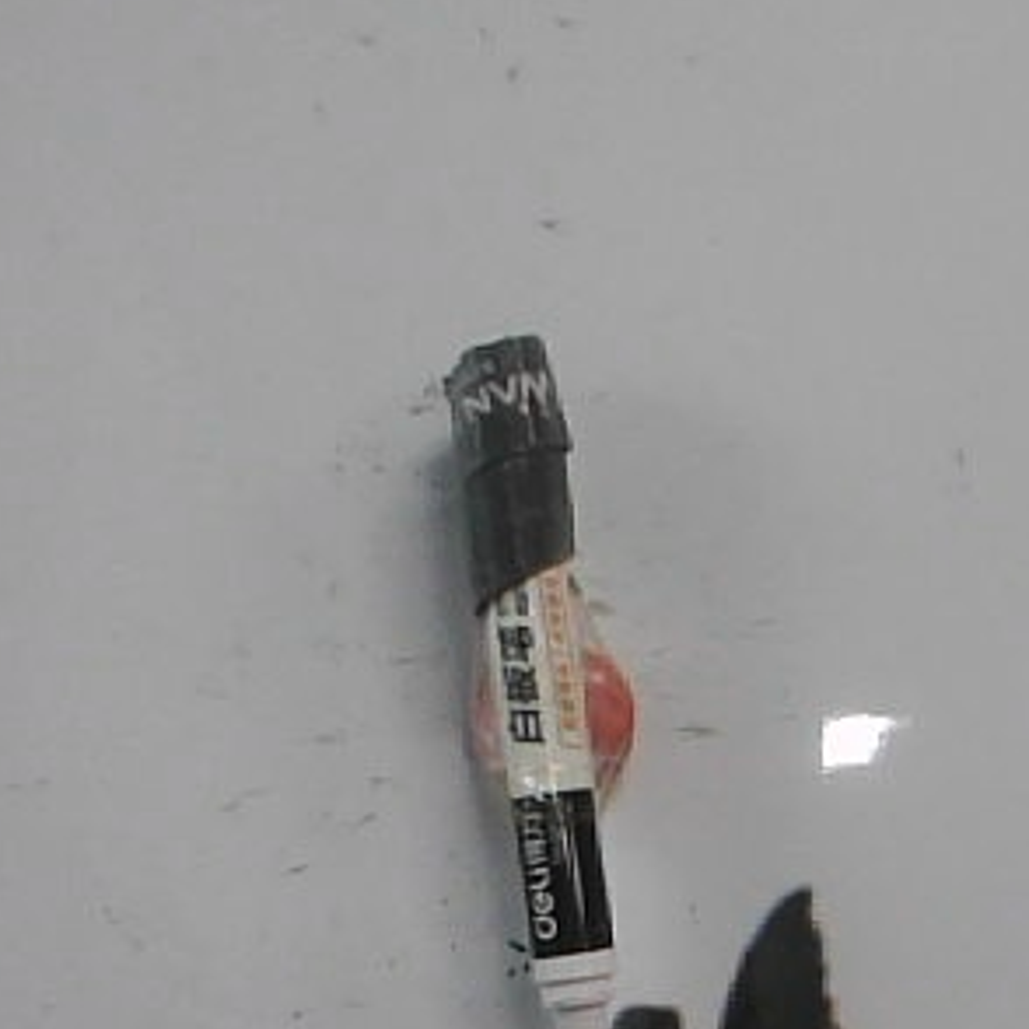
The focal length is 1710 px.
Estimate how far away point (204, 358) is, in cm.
33.3
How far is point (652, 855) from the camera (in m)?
0.327
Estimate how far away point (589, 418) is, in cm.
33.3
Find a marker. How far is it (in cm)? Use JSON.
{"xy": [544, 670], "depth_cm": 30.3}
